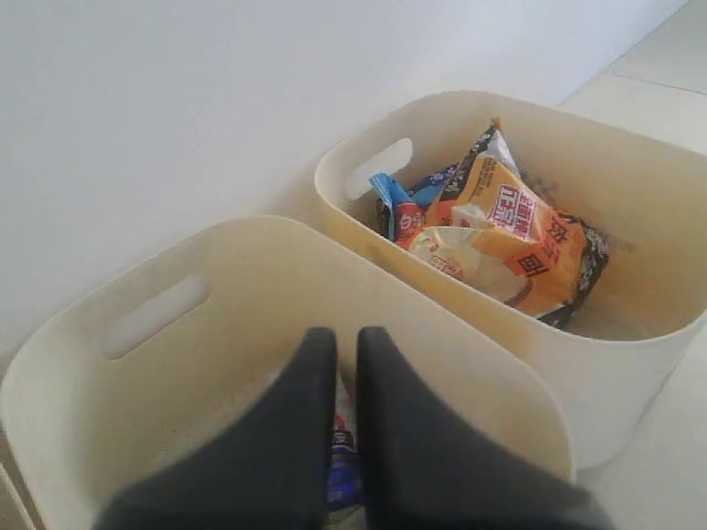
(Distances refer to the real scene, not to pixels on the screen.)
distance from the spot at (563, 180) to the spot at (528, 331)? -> 18.6cm.
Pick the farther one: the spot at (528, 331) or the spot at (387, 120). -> The spot at (387, 120).
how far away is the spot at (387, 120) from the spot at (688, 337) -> 24.3cm.
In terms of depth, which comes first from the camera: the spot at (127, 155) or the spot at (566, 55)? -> The spot at (127, 155).
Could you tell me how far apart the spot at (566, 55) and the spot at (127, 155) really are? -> 52.6cm.
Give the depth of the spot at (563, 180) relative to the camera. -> 40.5cm.
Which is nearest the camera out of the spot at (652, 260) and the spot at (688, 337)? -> The spot at (688, 337).
